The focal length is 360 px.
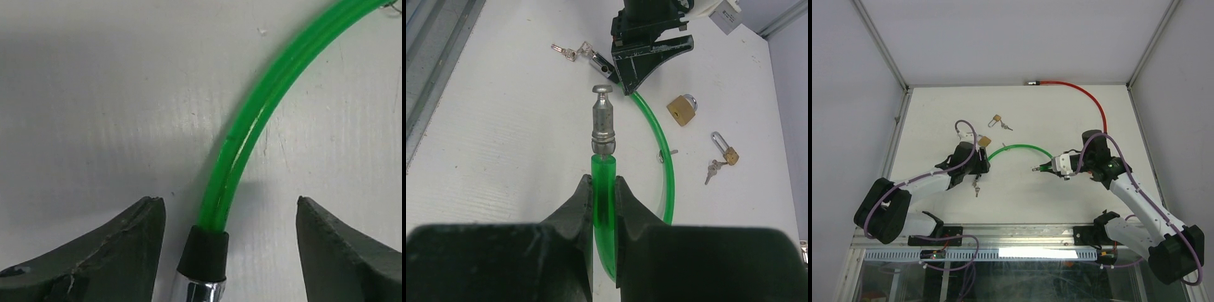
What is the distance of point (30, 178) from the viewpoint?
15.0cm

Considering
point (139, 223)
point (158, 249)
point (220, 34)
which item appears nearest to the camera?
point (139, 223)

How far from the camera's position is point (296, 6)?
0.546 feet

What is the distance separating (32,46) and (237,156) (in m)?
0.093

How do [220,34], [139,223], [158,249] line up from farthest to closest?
[220,34]
[158,249]
[139,223]

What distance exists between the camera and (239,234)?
17.0cm

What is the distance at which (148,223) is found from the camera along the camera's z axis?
123 millimetres

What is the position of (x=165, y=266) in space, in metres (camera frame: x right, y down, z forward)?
(-0.016, 0.052, 0.164)

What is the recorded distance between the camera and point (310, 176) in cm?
17.5

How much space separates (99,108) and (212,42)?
0.056m

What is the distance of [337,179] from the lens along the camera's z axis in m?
0.178

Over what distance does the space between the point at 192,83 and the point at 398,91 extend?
0.354 feet

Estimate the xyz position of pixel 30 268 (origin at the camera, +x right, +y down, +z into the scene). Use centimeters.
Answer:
(-3.6, 2.5, 7.8)

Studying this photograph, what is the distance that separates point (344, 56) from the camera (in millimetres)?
173

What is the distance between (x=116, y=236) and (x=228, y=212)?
7.2cm

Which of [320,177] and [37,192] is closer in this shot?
[37,192]

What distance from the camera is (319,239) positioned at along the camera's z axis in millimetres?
105

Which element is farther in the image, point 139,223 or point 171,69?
point 171,69

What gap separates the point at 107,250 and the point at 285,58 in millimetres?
115

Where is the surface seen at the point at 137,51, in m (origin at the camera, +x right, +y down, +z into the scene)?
(-0.026, -0.041, 0.154)

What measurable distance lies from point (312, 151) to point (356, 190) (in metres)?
0.033

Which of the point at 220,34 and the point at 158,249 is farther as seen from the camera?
the point at 220,34

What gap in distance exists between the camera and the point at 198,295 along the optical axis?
0.153 m
